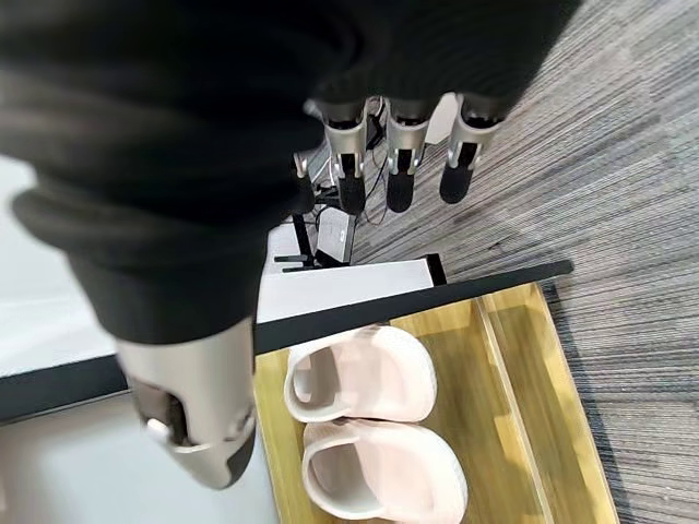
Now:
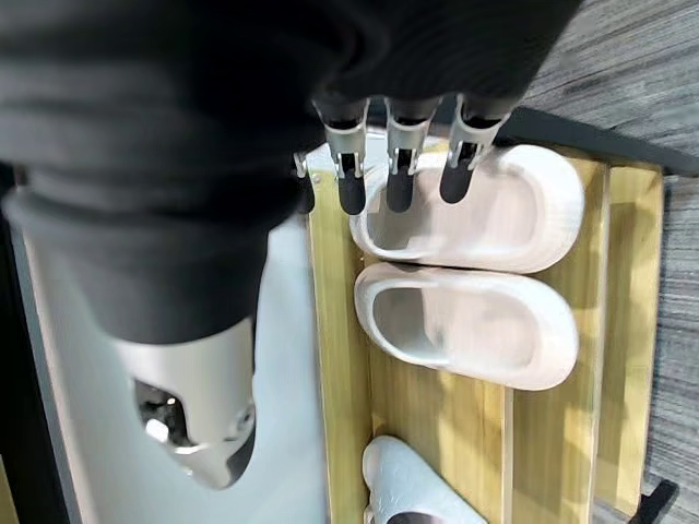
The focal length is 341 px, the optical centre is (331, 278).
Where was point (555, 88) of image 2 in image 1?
[447, 220]
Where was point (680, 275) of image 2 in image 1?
[591, 354]
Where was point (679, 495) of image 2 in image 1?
out of view
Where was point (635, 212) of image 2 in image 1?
[528, 312]
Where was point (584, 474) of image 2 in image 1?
out of view
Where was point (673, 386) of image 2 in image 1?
[628, 458]
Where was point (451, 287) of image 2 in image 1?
[370, 438]
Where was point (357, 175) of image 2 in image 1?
on the gripper
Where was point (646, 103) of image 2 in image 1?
[512, 224]
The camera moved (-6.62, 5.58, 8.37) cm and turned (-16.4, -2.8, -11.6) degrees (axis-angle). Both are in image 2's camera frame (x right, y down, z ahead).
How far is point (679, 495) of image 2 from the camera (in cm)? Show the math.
In image 1: out of view, so can't triangulate
Depth ≈ 51.2 cm
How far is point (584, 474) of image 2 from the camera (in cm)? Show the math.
In image 1: out of view, so can't triangulate
Depth ≈ 39.6 cm
